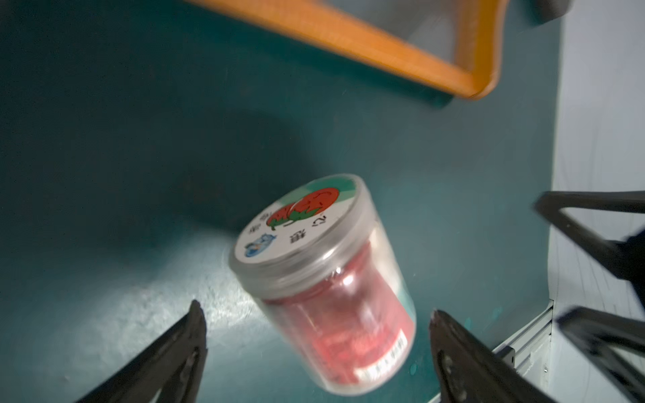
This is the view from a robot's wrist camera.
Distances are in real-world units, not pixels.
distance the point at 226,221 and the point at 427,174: 0.209 meters
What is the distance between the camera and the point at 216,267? 0.148 meters
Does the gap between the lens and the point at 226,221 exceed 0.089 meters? yes
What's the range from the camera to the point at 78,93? 0.111 meters
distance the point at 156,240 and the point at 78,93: 0.078 meters
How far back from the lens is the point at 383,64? 0.177 meters
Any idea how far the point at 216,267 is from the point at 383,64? 0.185 meters
